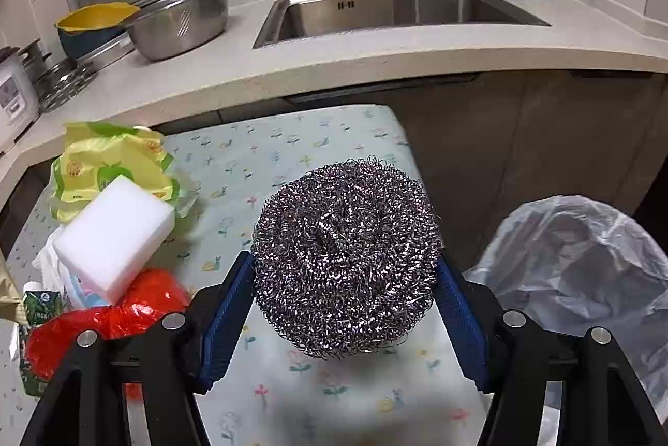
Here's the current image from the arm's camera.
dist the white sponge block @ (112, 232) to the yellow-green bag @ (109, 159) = 0.097 m
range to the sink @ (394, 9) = 0.800 m
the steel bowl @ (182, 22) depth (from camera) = 0.512 m
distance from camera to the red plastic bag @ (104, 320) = 0.170 m
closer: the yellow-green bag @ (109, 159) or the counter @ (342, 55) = the yellow-green bag
